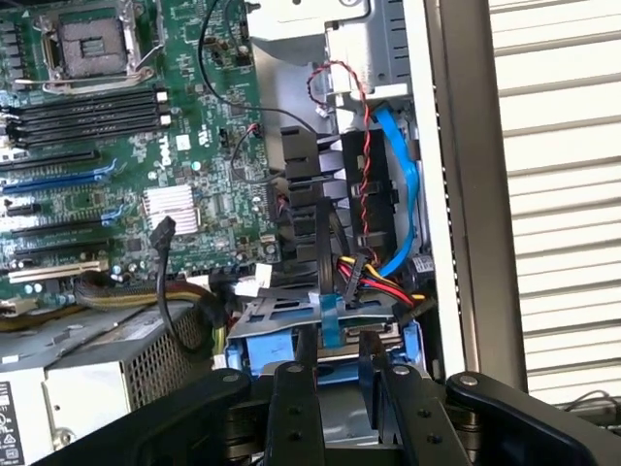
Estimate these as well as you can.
| the case wall seen at 456,194 distance from lens | 204mm. |
| distance the case wall seen at 456,194 to the power supply seen at 88,373 | 229mm. |
| the motherboard seen at 147,146 camera distance | 355mm. |
| the power supply seen at 88,373 z distance from camera | 217mm. |
| measured depth of pixel 578,413 | 386mm. |
